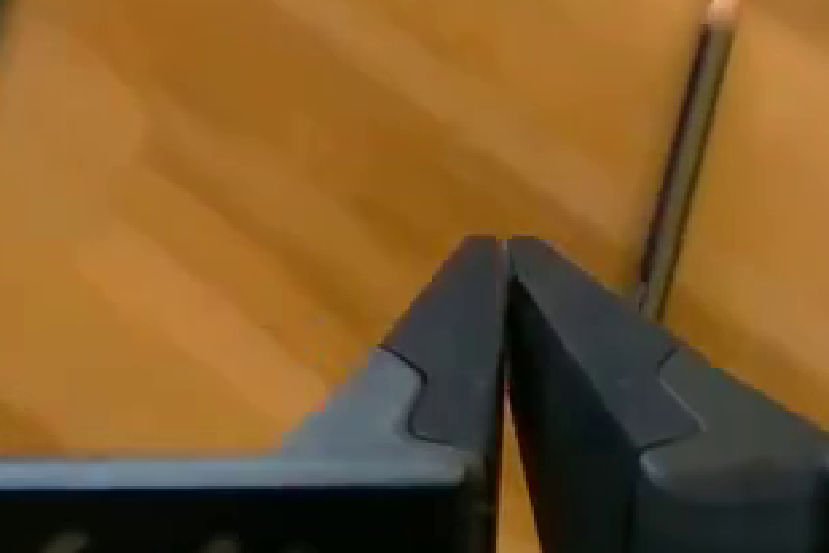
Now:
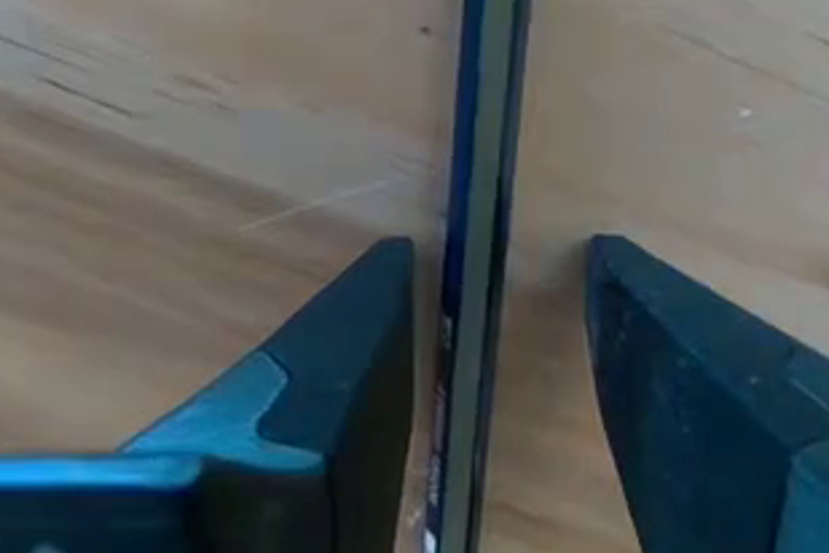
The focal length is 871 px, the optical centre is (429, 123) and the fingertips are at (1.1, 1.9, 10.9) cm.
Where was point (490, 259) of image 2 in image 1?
[672, 273]
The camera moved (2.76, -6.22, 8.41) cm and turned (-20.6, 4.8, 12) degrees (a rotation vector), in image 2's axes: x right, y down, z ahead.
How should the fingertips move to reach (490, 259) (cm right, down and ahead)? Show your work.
In image 1: (672, 273)
Lens distortion: small
With the camera's turn undone = (672, 273) rotated by (20.6, -4.8, -12) degrees = (590, -88)
Shift in y = -88 − 259 = -347 px
Pixels from centre = -88 − 123 = -211 px
Depth = (focal length × move down − pixels from centre × move ahead) / shift = (871 × (-6.22) − (-211) × 8.41) / (-347) = (-5417.62 − (-1774.51)) / (-347) = -3643.11 / (-347) = 10.5 cm
Right of the camera = (x − centre x) × depth / focal length = (490 − 429) × 10.5 / 871 = 0.7 cm
Down from the camera = (y − centre y) × depth / focal length = (259 − 123) × 10.5 / 871 = 1.6 cm
Offset = (right, down, depth) − fingertips = (0.7, 1.6, 10.5) − (1.1, 1.9, 10.9) = (-0.4, -0.3, -0.4) cm
If I closed now, would that point be between the fingertips? yes
